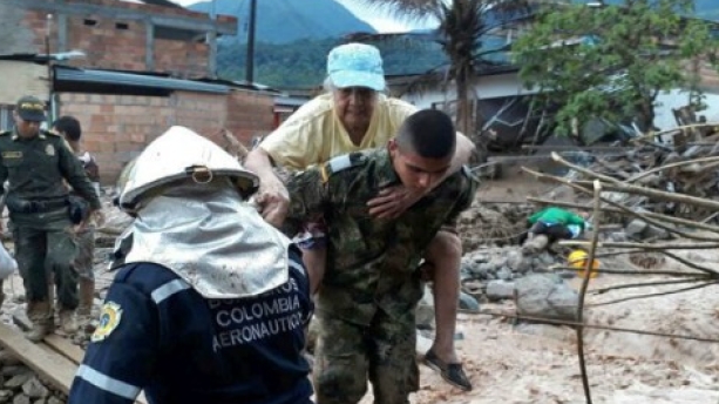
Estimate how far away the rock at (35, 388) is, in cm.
622.9
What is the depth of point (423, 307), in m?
7.395
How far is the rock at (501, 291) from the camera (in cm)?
942.2
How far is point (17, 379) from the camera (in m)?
6.285
